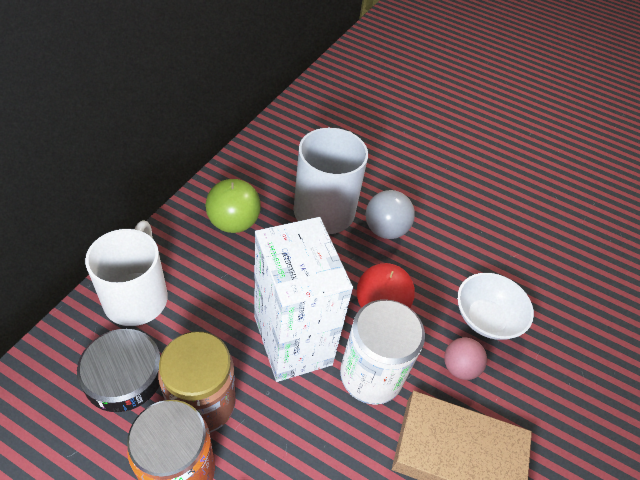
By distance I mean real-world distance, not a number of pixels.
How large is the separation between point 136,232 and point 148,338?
0.395 ft

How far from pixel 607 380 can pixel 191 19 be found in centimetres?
88.3

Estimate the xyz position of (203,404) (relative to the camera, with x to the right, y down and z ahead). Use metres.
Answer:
(-0.109, 0.154, 0.519)

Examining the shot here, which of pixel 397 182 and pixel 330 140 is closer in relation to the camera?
pixel 330 140

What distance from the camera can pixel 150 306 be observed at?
2.099ft

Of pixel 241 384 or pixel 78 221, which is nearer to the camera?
pixel 241 384

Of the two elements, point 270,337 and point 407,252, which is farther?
point 407,252

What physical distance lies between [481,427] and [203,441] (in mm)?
294

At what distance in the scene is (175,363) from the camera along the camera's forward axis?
52.1 centimetres

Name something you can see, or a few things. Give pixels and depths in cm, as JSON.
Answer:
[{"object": "mug", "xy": [124, 265], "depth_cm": 67.6}, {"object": "bowl", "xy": [495, 306], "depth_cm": 71.6}]

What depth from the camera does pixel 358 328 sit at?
55.5 cm

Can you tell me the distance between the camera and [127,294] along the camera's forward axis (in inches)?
23.68

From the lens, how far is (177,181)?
1219 millimetres

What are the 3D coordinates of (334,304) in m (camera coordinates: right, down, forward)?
(0.014, 0.062, 0.531)

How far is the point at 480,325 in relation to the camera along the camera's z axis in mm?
696

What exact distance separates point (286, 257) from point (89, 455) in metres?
0.29

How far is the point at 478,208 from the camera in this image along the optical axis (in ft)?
2.71

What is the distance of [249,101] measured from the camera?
1.35 meters
